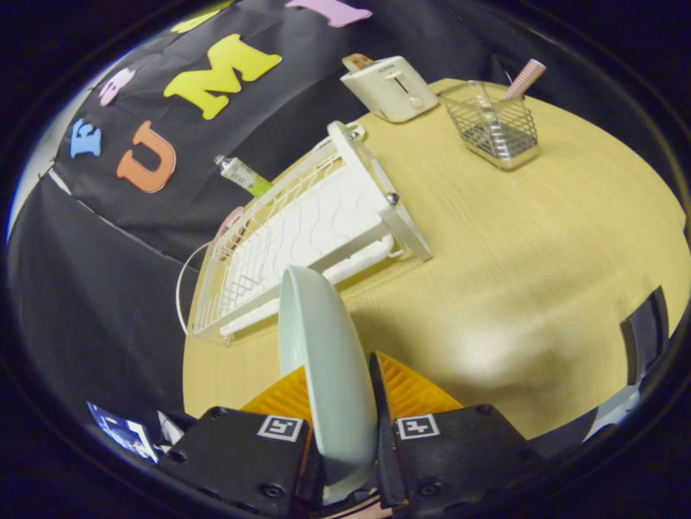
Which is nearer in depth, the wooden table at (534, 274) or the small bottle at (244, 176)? The wooden table sits closer.
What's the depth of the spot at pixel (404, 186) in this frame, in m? 0.272 meters, roughly.
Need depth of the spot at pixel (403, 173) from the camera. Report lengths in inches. It's roughly 11.4 inches from the lens.
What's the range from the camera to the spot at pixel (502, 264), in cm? Somewhere near 14.7 centimeters.
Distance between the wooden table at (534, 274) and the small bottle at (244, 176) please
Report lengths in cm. My estimate is 59.3 centimeters.
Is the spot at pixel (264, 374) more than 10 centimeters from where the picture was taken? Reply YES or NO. YES
